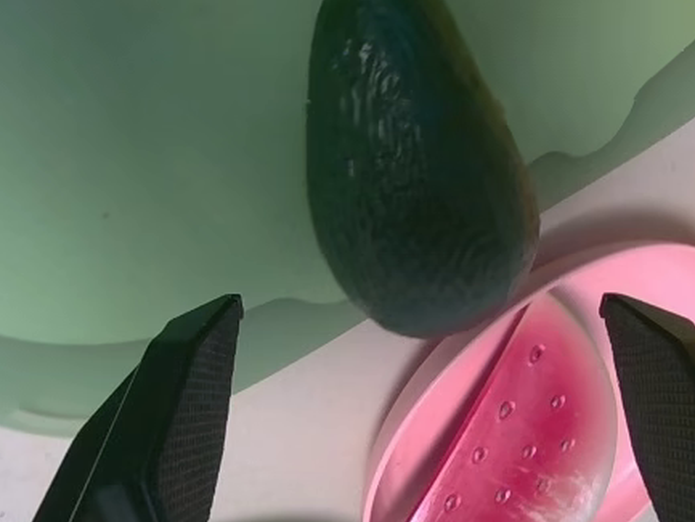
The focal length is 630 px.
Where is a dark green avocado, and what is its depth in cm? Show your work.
Pixel: (419, 191)
Edge pixels: (309, 189), (494, 103)
Size in pixels = √((494 - 309)² + (189 - 103)²) = 204 px
Actual size ≈ 4.8 cm
Distance = focal length × actual size / size in pixels = 630 × 4.8 / 204 = 14.8 cm
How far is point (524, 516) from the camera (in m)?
0.239
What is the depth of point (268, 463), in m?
0.233
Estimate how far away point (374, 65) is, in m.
0.134
